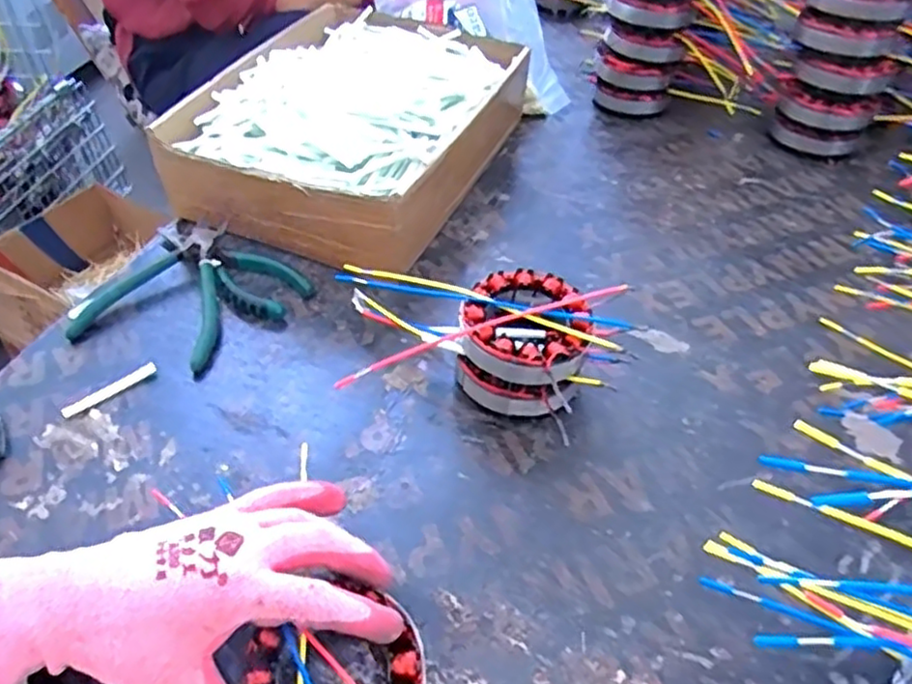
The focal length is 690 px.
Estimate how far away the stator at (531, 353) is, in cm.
47.1
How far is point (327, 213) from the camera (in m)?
0.616
